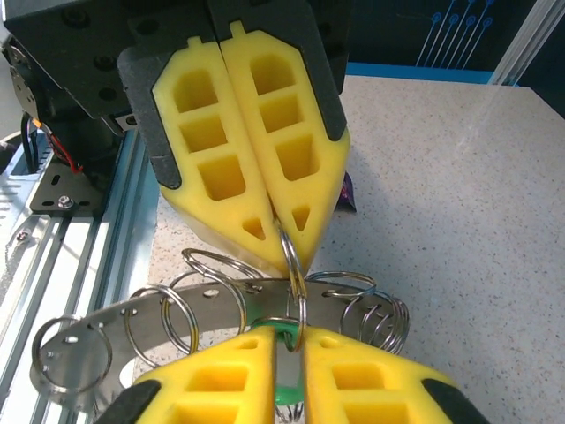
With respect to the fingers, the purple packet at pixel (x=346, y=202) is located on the right.
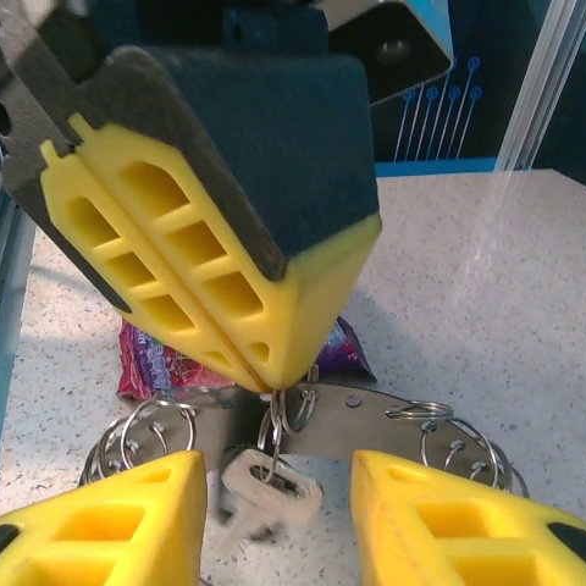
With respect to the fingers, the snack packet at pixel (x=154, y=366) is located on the left.
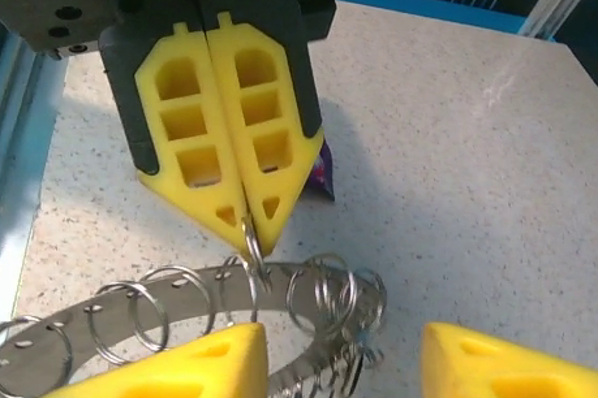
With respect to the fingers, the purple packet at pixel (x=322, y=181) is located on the left.
